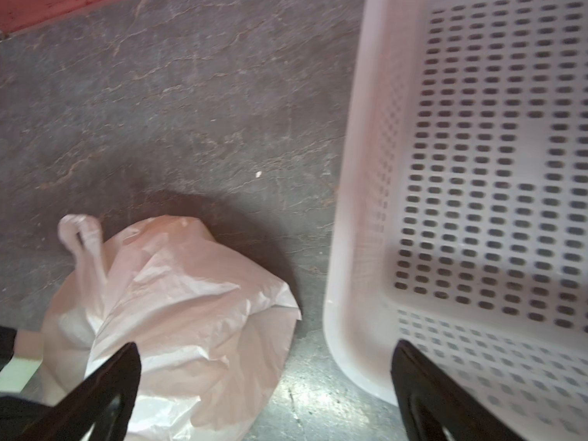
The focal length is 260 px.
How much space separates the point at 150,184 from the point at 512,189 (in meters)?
0.400

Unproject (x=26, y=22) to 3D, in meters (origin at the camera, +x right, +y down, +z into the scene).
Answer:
(-0.564, -0.391, 0.466)

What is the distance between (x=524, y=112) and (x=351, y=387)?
0.273 metres

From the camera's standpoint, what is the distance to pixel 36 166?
1.385ft

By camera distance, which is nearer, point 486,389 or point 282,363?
point 486,389

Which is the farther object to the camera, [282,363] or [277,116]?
[277,116]

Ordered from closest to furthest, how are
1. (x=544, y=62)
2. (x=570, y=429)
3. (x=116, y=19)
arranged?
(x=570, y=429) < (x=544, y=62) < (x=116, y=19)

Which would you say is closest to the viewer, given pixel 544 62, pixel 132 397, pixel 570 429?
pixel 132 397

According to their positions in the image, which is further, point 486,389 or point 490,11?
point 490,11

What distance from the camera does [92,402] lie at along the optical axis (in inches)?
2.57

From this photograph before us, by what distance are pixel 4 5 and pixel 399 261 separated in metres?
0.824

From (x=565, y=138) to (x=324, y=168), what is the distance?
18.9 cm

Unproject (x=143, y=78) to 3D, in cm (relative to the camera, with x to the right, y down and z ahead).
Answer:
(-23.2, -20.4, 36.5)

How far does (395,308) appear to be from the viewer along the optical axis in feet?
0.793

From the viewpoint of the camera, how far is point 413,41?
26.5cm

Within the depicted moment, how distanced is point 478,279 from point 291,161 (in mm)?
198

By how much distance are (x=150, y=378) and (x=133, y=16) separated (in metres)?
0.487

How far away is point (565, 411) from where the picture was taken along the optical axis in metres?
0.165

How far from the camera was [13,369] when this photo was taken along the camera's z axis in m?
0.167

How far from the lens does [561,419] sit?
0.521ft

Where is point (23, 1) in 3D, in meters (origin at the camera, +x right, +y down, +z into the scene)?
(-0.525, -0.399, 0.427)

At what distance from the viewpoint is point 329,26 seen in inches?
11.59

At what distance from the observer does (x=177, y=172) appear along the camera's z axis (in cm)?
33.7
